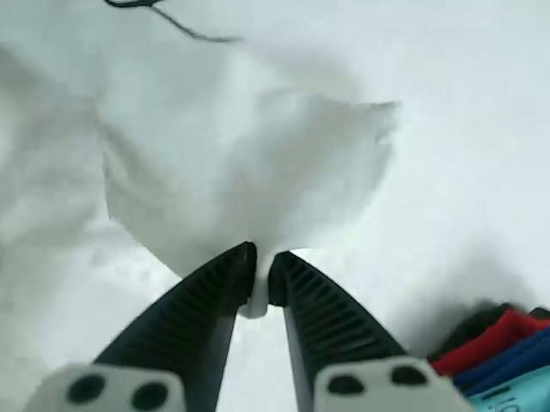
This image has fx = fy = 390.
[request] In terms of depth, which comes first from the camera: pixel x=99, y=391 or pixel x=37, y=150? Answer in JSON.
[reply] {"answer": "pixel x=99, y=391"}
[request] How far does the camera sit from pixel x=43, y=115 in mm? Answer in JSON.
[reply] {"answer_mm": 225}
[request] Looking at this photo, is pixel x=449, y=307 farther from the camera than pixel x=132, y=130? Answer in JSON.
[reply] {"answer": true}
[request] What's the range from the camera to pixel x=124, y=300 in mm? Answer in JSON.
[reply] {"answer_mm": 238}
